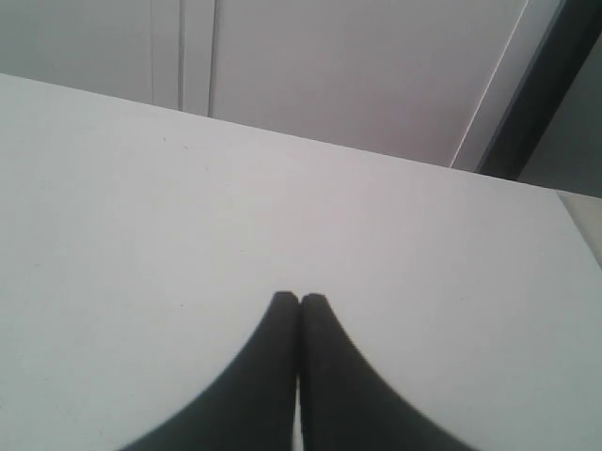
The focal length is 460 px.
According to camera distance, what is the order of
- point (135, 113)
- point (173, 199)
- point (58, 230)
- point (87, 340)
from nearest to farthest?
point (87, 340)
point (58, 230)
point (173, 199)
point (135, 113)

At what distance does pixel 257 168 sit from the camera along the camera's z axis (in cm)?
47.5

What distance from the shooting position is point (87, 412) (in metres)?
0.257

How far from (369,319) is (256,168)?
0.666 feet

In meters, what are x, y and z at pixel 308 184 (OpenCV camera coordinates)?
(0.009, -0.022, 0.469)

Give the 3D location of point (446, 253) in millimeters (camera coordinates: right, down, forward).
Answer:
(133, 43, 422)

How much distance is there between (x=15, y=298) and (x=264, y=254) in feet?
0.571

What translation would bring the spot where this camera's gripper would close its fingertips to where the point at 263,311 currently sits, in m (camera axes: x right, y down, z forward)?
(-0.025, 0.044, 0.213)

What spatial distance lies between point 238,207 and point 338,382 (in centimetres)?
34.9

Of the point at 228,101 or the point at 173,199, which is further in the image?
the point at 228,101

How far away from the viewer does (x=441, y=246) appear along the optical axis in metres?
0.429

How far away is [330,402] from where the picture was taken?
0.233 ft

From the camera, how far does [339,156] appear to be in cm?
52.3

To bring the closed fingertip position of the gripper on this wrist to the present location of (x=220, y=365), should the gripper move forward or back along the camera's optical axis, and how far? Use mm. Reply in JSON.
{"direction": "forward", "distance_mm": 174}

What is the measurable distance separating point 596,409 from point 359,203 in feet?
0.805

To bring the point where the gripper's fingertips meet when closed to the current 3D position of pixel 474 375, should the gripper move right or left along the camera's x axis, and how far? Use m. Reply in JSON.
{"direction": "right", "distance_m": 0.121}

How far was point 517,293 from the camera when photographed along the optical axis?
1.302ft

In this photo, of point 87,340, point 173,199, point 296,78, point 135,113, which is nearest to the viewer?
point 87,340

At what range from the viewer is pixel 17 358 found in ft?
0.898

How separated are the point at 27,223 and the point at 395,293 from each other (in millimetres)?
291

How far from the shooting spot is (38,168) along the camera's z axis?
0.411m

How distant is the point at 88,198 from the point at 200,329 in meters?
0.164

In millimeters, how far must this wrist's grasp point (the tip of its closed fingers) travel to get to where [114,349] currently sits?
212

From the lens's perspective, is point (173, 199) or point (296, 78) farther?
point (296, 78)

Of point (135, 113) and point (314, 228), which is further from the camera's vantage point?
point (135, 113)

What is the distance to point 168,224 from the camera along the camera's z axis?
0.386 metres

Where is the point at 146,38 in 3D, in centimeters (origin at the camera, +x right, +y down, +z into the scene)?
(-20.3, -22.2, 61.9)
